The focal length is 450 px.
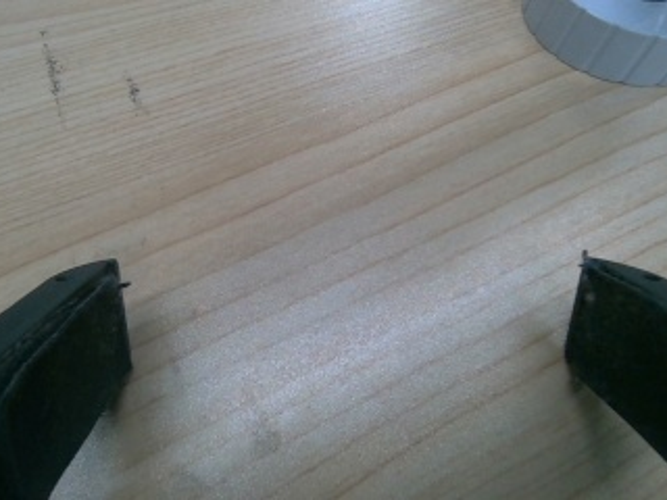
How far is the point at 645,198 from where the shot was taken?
0.391 feet

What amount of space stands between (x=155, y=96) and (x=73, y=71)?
2.8 centimetres

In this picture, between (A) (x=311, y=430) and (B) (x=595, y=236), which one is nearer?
(A) (x=311, y=430)

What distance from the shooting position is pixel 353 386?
0.094m

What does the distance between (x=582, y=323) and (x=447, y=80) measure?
0.082 m

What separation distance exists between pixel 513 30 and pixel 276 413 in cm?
13.4

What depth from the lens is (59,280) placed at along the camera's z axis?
73 mm

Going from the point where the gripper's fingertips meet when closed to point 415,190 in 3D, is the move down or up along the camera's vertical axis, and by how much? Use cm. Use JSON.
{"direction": "up", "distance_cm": 2.3}

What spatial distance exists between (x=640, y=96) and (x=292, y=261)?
11.1cm

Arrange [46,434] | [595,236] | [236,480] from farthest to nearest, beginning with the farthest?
[595,236], [236,480], [46,434]

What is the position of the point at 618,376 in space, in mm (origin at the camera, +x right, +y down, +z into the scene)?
(46, 21, 77)

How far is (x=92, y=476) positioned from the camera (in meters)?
0.083

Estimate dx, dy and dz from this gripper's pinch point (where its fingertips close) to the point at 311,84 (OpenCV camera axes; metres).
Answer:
(-0.007, -0.056, 0.018)

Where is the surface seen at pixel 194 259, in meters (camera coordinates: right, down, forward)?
(-0.033, 0.002, 0.105)

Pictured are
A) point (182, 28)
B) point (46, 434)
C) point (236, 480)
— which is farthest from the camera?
point (182, 28)

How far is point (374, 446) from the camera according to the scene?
89 mm

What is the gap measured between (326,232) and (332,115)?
0.037m

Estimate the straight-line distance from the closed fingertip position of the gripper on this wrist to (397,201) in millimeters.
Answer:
25

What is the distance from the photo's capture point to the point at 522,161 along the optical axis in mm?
123

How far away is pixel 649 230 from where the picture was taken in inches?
4.53

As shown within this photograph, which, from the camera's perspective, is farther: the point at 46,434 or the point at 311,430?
the point at 311,430

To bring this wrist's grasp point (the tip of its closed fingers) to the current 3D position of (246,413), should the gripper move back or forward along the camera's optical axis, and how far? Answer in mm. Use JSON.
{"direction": "back", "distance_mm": 23}

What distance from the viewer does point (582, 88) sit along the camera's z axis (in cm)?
13.6

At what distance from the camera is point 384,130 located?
125mm

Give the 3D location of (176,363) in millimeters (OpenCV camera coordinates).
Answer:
(-34, 24, 94)

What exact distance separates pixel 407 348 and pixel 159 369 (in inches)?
2.09

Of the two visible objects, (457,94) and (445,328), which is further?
(457,94)
